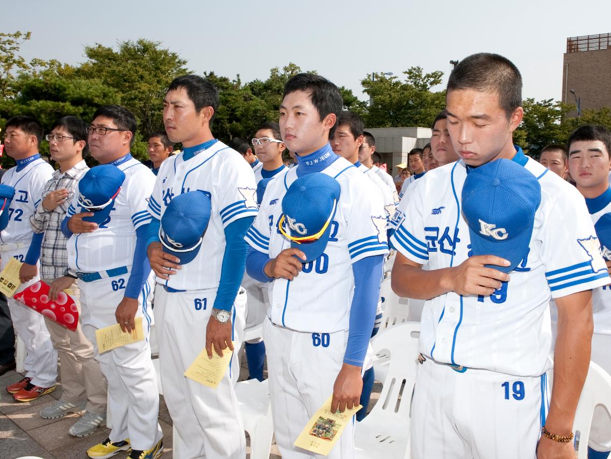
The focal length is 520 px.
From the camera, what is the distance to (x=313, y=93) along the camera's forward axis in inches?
96.3

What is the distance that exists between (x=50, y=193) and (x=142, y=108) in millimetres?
26923

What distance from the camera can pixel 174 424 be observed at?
309cm

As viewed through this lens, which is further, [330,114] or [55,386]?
[55,386]

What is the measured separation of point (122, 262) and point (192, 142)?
1.07 metres

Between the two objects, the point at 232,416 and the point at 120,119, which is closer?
the point at 232,416

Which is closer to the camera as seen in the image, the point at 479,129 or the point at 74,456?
the point at 479,129

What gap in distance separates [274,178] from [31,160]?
3.17m

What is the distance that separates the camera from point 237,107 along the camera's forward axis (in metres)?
32.3

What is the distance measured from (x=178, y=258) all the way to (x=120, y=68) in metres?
29.8

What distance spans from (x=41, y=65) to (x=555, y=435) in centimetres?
3056

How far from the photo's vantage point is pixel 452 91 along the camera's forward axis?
5.53ft

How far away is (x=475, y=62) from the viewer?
5.46 feet

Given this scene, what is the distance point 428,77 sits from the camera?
33.6m

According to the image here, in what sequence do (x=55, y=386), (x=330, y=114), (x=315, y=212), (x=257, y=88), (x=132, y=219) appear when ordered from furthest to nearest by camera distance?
(x=257, y=88) → (x=55, y=386) → (x=132, y=219) → (x=330, y=114) → (x=315, y=212)

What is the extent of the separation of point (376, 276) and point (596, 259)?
89 cm

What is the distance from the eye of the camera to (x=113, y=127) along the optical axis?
3.71 metres

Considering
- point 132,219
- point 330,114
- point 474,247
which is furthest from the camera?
point 132,219

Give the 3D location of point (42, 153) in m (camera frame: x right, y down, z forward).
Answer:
(-9.80, -2.85, 19.64)

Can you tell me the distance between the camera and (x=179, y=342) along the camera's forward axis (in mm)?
2859

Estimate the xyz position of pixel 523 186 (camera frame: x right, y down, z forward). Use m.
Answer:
(0.62, -0.12, 1.48)

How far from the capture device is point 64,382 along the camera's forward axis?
4.27 m

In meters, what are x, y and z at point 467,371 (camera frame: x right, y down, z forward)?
(0.53, 0.47, 1.72)
